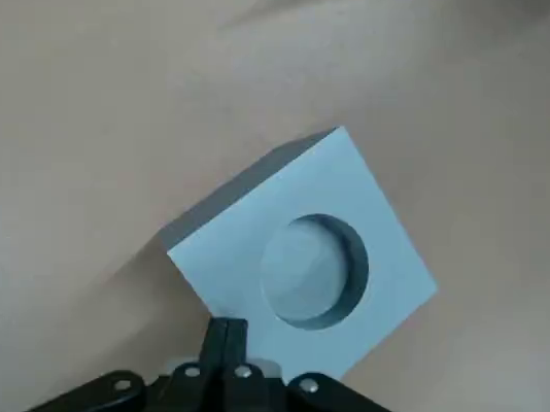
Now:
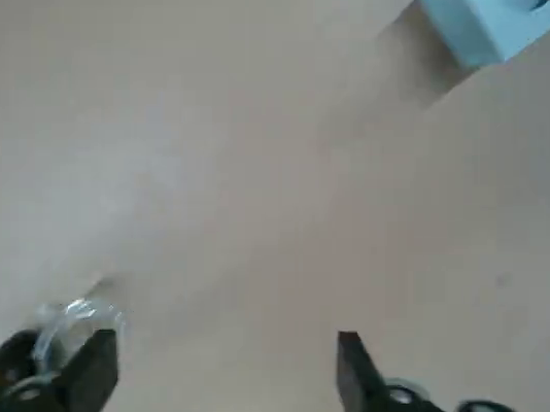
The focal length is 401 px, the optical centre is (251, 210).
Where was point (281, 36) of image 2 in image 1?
out of view
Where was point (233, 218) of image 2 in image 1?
out of view
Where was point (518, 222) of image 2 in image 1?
out of view
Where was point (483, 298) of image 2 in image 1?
out of view
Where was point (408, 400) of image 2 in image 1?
on the gripper
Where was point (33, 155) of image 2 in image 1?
out of view
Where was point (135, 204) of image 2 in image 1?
out of view
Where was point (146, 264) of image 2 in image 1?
out of view
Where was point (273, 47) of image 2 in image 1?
out of view
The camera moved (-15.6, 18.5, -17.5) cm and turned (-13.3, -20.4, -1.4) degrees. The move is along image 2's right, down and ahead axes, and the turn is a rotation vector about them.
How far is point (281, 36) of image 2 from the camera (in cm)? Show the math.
Same point in image 1: out of view, so can't triangulate
Depth ≈ 43.3 cm
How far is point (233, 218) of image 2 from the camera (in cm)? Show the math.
Same point in image 1: out of view, so can't triangulate
Depth ≈ 49.9 cm
